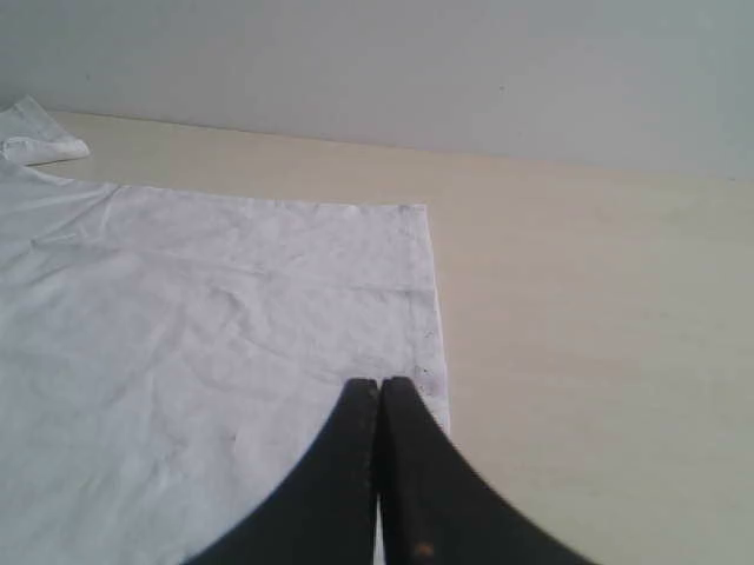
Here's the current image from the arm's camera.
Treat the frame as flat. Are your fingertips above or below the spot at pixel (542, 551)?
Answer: above
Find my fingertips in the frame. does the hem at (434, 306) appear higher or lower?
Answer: higher
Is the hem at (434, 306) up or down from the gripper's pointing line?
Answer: down
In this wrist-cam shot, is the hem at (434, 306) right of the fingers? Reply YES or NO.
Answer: YES
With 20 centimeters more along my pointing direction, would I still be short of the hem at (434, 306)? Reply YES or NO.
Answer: YES
